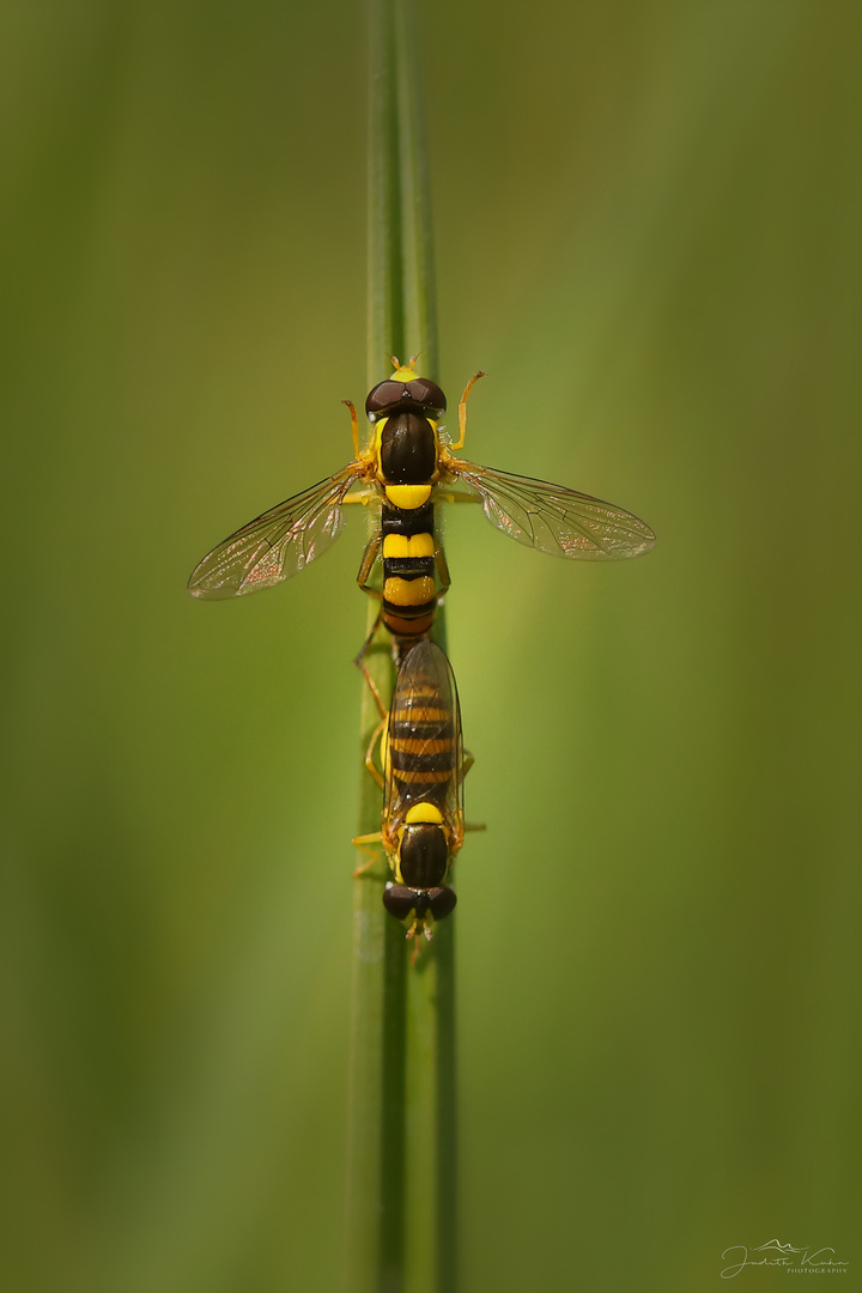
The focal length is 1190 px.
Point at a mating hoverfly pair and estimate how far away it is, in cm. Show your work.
Location: (413, 598)
Opposite edges: (410, 935), (413, 357)
Size in pixels = √((413 − 410)² + (935 − 357)²) = 578 px
Actual size ≈ 1.9 cm
Depth = focal length × actual size ÷ size in pixels = 1190 × 1.9 ÷ 578 = 3.9 cm
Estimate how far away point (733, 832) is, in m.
0.033
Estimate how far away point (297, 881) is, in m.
0.035
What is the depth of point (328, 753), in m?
0.035
